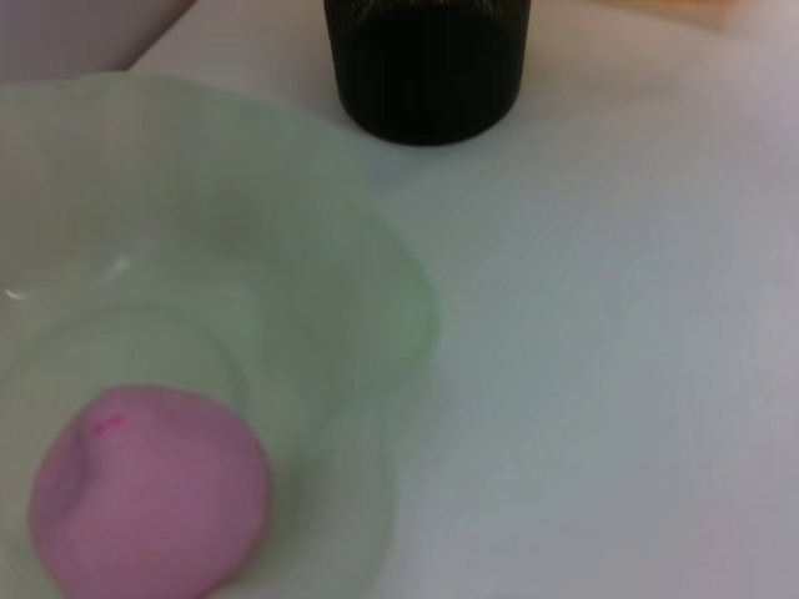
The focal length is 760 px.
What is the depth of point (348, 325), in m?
0.24
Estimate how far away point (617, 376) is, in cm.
25.6
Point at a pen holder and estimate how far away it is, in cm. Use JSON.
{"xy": [425, 64], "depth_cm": 28.1}
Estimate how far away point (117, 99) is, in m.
0.26
